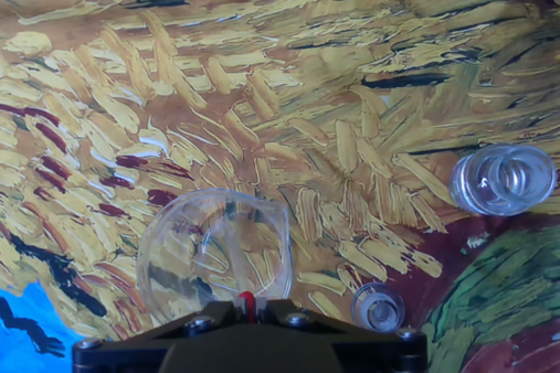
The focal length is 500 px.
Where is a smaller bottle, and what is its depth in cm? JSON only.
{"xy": [504, 178], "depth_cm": 29.9}
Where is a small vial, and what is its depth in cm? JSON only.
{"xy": [377, 305], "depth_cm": 36.2}
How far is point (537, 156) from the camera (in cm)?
29.2
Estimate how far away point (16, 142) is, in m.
0.399
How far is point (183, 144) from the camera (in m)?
0.387
